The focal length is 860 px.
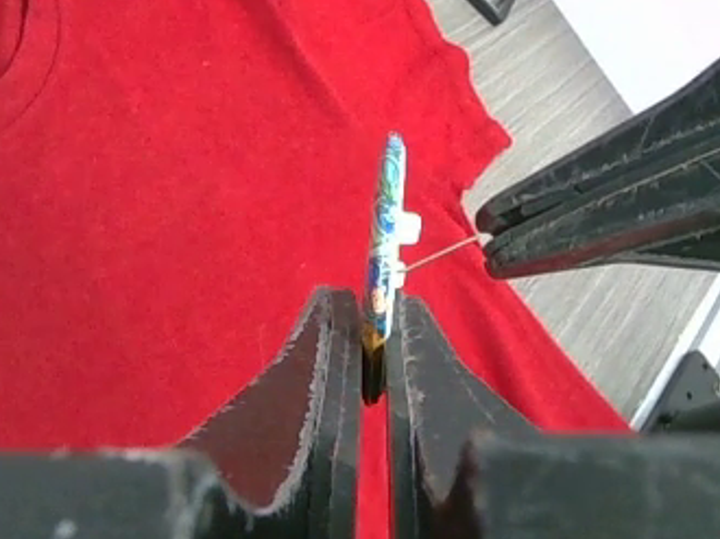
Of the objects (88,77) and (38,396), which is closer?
(38,396)

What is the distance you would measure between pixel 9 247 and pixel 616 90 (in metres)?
0.575

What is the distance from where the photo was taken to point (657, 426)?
0.616 metres

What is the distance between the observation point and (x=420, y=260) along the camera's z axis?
0.536m

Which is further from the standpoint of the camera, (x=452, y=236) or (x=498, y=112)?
(x=498, y=112)

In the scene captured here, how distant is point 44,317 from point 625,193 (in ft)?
1.047

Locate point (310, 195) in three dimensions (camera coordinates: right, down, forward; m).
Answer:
(-0.029, -0.045, 0.512)

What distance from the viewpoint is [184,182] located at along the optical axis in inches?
18.28

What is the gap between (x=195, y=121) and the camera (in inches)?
18.98

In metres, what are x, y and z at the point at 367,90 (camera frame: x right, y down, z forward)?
(0.005, -0.121, 0.572)

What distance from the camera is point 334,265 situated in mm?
503

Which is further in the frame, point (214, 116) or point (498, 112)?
point (498, 112)

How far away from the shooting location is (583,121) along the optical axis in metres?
0.726

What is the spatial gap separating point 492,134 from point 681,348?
23.5 centimetres

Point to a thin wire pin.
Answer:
(430, 258)

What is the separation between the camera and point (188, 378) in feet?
1.396

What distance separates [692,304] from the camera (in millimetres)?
716

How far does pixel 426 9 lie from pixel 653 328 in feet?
1.000
